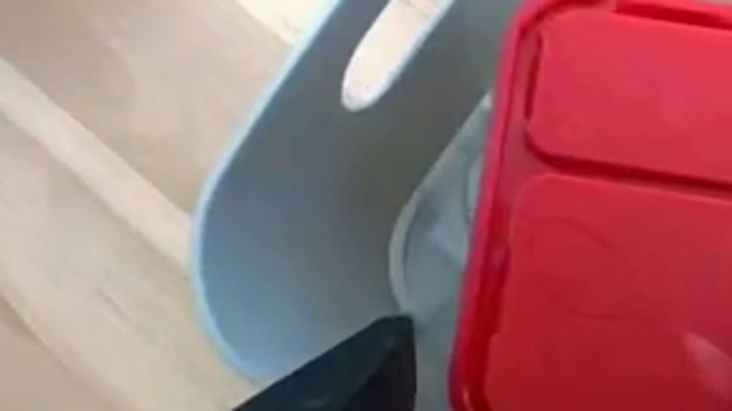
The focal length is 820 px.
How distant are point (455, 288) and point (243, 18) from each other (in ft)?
0.257

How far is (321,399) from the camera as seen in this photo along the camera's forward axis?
8.2 centimetres

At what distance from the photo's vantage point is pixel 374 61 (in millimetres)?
188

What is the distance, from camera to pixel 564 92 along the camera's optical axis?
10.3cm

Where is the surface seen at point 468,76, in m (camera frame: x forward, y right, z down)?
(0.175, 0.022, -0.027)

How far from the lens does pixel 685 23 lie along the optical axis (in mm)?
101

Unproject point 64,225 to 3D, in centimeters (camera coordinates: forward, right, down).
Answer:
(20.4, -6.6, 0.5)

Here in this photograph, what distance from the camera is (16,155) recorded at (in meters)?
0.208

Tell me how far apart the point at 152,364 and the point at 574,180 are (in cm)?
12.5

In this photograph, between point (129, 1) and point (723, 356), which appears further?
point (129, 1)

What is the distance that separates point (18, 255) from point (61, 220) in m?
0.013

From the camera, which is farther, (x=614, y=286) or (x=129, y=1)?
(x=129, y=1)

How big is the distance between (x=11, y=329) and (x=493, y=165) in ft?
0.464

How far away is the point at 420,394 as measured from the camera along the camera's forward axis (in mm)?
178

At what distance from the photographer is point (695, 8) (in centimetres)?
10.1

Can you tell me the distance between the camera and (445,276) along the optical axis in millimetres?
180

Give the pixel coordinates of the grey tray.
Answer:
(278,223)

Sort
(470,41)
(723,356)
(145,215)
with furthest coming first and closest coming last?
(145,215), (470,41), (723,356)
